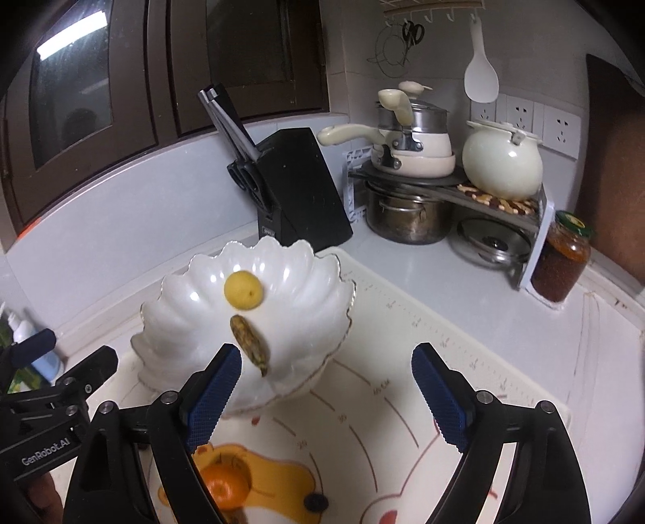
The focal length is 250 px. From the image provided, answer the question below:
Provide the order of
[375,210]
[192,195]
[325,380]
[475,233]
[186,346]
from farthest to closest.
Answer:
[375,210] → [475,233] → [192,195] → [186,346] → [325,380]

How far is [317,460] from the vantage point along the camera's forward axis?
19.1 cm

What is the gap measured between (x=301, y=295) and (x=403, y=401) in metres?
0.20

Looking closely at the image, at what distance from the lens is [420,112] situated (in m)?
0.34

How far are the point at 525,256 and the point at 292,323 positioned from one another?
0.41 meters

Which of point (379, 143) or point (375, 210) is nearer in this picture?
point (379, 143)

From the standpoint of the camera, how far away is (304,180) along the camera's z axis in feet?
1.19

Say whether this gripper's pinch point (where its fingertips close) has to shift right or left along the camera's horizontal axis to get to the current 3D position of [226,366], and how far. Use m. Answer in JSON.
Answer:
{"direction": "left", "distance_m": 0.043}

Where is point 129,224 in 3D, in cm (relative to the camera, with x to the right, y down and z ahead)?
(-32.9, -8.8, 31.4)

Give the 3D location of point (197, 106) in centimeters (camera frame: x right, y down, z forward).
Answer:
(-24.1, -32.1, 34.0)

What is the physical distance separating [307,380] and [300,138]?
0.32 m

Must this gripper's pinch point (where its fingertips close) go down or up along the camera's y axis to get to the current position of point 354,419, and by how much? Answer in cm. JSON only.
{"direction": "down", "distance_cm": 10.9}

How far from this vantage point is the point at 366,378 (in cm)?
26.3

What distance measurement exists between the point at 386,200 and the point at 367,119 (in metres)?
0.24

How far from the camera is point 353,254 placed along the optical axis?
1.524ft

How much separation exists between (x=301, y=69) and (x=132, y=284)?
22.63 inches

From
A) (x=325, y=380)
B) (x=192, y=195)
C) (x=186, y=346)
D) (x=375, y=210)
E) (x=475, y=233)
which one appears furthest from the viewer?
(x=375, y=210)

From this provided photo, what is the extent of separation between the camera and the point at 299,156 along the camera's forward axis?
13.37 inches

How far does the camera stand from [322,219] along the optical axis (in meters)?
0.43

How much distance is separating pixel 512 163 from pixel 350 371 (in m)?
0.39

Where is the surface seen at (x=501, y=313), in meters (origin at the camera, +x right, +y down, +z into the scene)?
(0.270, 0.056, 0.311)

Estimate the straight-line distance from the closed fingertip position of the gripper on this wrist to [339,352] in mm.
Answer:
175

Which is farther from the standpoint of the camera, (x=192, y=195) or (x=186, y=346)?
(x=192, y=195)

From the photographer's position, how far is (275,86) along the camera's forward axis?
1.367ft

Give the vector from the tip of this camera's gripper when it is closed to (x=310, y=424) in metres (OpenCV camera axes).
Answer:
(-0.017, 0.115, 0.095)

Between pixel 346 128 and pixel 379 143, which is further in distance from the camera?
pixel 379 143

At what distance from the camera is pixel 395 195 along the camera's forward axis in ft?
1.41
